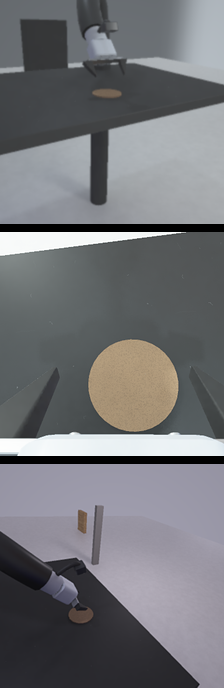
camera to the coaster seen at 133,385 distance pls
(1) 16.5 centimeters
(2) 8.6 centimeters
(1)

The spot at 220,348 nearer to the lens than the spot at 38,242?
(1) Yes
(2) No
(1)

The spot at 201,305 vs the spot at 199,417: is the first one farther from the camera?
(1) Yes
(2) No
(1)

what is distance of the spot at 82,234 to the camera
(1) 66.9 centimeters
(2) 40.6 centimeters
(3) 110.2 centimeters
(3)

Depth to the spot at 175,365, please.
(1) 9.3 centimeters
(2) 17.0 centimeters
(2)

